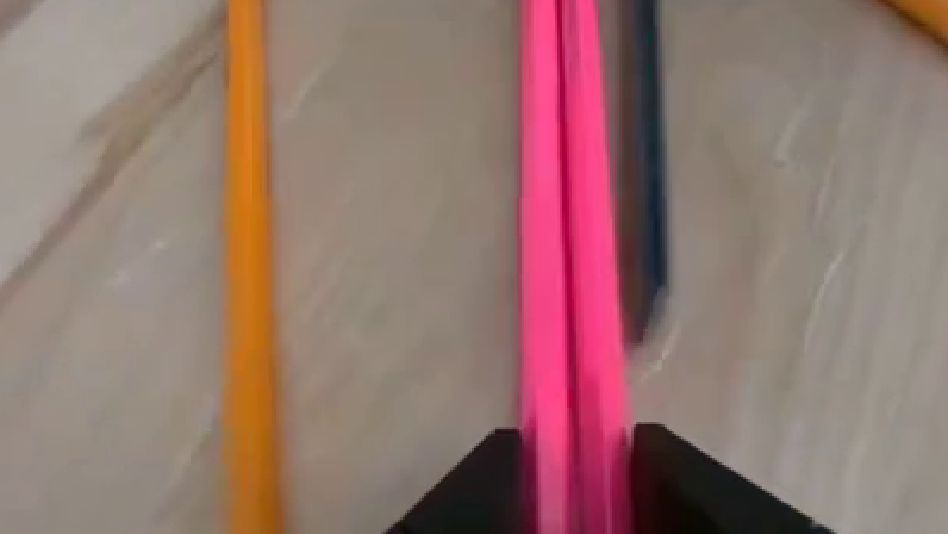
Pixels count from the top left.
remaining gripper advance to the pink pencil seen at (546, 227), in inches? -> 1.0
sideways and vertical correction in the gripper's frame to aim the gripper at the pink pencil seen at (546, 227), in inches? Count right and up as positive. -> [-0.1, 1.1]
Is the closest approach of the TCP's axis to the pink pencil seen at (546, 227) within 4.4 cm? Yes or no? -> yes
